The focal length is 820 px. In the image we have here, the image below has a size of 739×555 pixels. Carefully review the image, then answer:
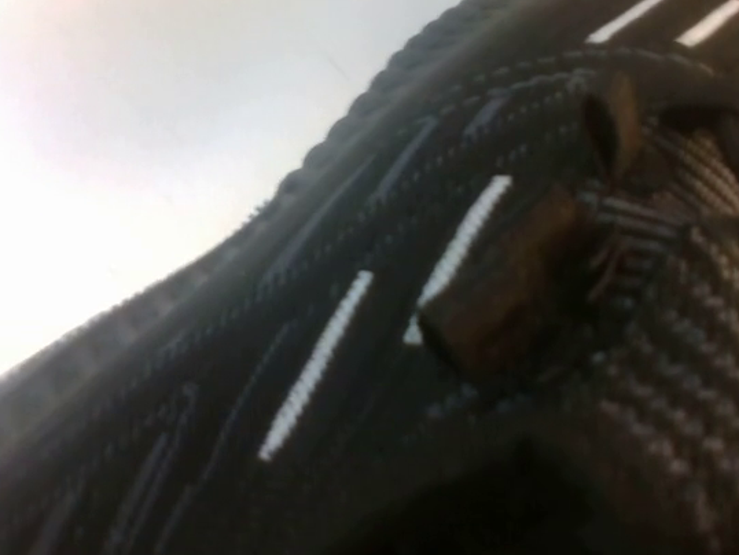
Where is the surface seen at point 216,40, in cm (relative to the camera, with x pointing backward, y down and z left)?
(-34.5, -9.8, 6.3)

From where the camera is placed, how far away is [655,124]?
0.105 meters

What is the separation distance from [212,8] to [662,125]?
0.276 m

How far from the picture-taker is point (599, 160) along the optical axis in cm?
10.0

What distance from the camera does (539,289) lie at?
0.089m

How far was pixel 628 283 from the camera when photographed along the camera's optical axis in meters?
0.088

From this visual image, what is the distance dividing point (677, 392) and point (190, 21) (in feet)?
1.015

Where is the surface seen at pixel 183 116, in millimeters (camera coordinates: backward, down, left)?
(-345, -67, 77)

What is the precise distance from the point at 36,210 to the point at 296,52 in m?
0.127

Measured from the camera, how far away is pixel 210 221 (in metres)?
0.343

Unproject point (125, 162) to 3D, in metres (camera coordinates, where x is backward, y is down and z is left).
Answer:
(-0.346, -0.048, 0.102)

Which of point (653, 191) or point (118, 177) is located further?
point (118, 177)

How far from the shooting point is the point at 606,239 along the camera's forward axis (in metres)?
0.092

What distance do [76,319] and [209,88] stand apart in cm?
11.1

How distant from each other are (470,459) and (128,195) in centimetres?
29.1

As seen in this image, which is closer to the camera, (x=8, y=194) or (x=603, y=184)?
(x=603, y=184)

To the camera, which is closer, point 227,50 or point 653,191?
point 653,191

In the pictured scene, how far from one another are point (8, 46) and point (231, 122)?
0.100 m

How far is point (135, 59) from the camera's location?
347 mm

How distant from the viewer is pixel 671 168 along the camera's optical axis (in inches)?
3.94

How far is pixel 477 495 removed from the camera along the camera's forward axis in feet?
0.264
